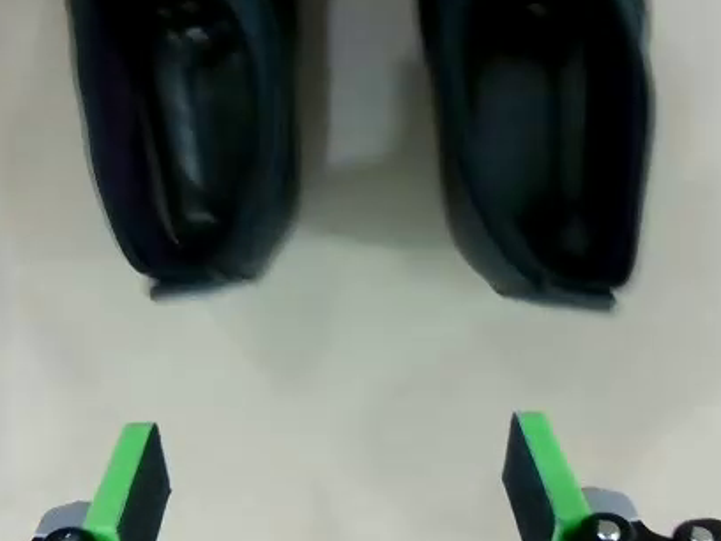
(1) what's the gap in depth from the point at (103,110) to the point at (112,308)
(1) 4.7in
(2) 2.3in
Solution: (1) 4.7in
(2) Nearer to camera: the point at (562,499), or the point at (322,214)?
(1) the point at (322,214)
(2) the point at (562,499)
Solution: (2) the point at (562,499)
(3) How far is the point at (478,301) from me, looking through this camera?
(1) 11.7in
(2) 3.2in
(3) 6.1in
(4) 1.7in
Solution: (1) 11.7in
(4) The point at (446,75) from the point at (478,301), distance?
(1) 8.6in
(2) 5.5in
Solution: (2) 5.5in
